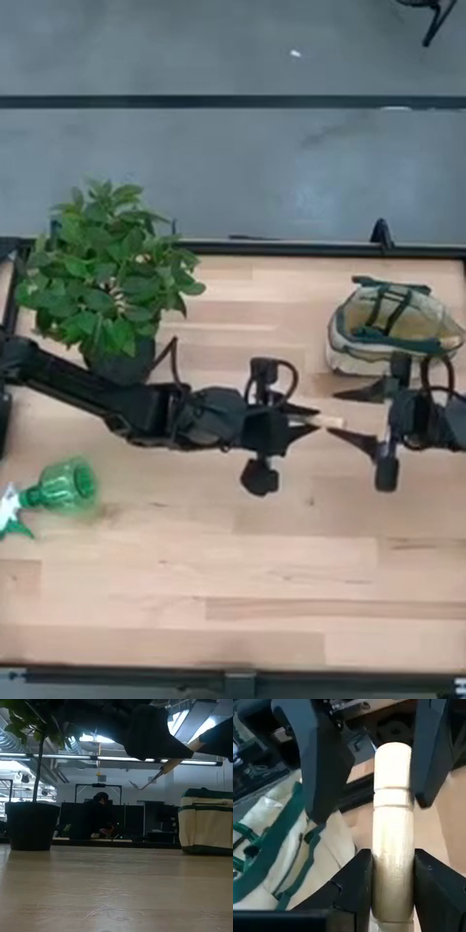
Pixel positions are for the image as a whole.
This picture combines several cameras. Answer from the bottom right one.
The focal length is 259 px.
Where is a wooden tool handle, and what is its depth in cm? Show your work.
Position in the image: (394, 829)
Edges: (370, 848), (414, 849)
Span in the image = √((414 − 370)² + (849 − 848)²) = 44 px
Actual span ≈ 1.8 cm
Distance = focal length × actual span ÷ span in the image = 259 × 1.8 ÷ 44 = 10.6 cm
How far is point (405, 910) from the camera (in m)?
0.10
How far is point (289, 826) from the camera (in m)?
0.28
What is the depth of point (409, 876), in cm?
10.0
